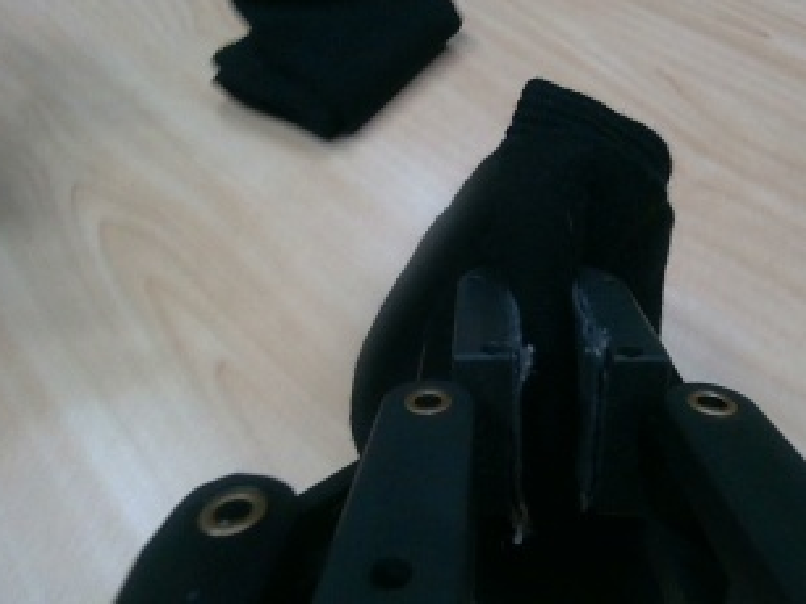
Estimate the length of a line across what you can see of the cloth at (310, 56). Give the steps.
True span ≈ 9.5 cm
Edges: (216, 56), (434, 56)
Apparent span = 434 - 216 = 218 px
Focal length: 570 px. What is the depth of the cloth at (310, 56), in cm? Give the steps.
Depth = focal length × true span / apparent span = 570 × 9.5 / 218 = 24.8 cm
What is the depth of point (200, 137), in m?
0.252
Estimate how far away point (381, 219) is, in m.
0.224
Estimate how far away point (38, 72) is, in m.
0.282
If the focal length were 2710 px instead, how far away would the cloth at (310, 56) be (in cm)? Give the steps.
Depth = focal length × true span / apparent span = 2710 × 9.5 / 218 = 118.1 cm
